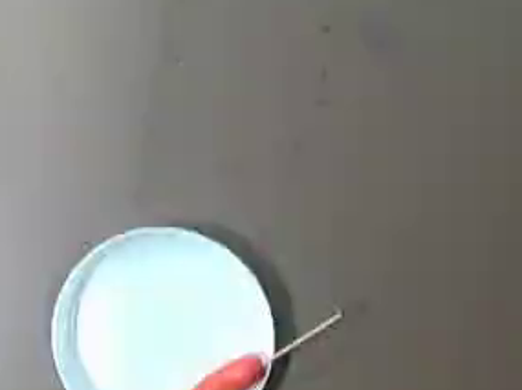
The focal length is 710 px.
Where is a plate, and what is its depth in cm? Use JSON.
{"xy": [162, 304], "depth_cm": 58.9}
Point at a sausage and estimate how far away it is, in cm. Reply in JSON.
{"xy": [239, 374], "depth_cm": 57.1}
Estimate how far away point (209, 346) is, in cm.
59.1
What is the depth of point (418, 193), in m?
0.572
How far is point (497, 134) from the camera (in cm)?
56.3
